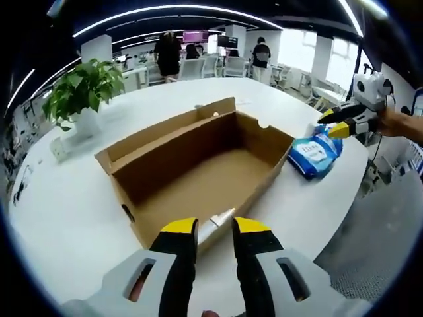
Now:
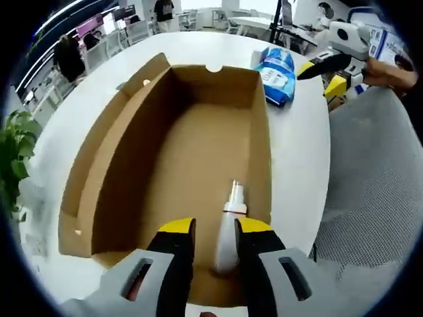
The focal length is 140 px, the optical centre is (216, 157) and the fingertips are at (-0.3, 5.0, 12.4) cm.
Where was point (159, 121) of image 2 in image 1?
[204, 147]
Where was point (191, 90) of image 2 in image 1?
[242, 136]
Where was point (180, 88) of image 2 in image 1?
[236, 130]
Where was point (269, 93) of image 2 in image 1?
[300, 161]
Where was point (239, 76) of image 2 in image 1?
[281, 138]
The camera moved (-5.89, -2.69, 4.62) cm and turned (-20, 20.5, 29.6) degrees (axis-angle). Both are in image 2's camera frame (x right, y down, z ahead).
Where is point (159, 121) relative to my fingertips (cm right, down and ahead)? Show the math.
Same point in image 1: (204, 147)
Lens distortion: too large to triangulate
Depth ≈ 20.8 cm
Right of the camera ≈ -9.2 cm
Down from the camera ≈ -5.7 cm
Offset = (right, down, depth) - fingertips = (-9.2, -5.7, 20.8) - (-0.3, 5.0, 12.4) = (-8.9, -10.7, 8.4) cm
Would the fingertips close on that exact spot? no
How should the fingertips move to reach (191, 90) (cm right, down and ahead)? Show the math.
Same point in image 1: (242, 136)
Lens distortion: too large to triangulate
Depth ≈ 23.6 cm
Right of the camera ≈ -4.7 cm
Down from the camera ≈ -12.4 cm
Offset = (right, down, depth) - fingertips = (-4.7, -12.4, 23.6) - (-0.3, 5.0, 12.4) = (-4.4, -17.4, 11.2) cm
Would the fingertips close on that exact spot? no
